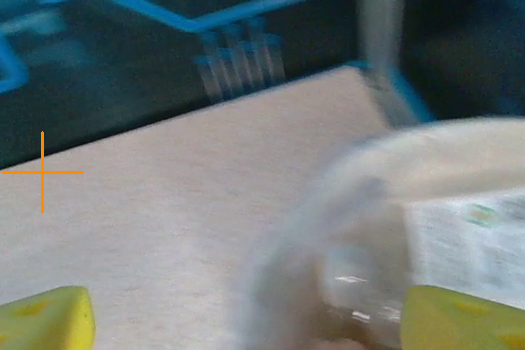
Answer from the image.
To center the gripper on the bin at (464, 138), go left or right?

Right

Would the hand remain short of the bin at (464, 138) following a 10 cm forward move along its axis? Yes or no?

Yes

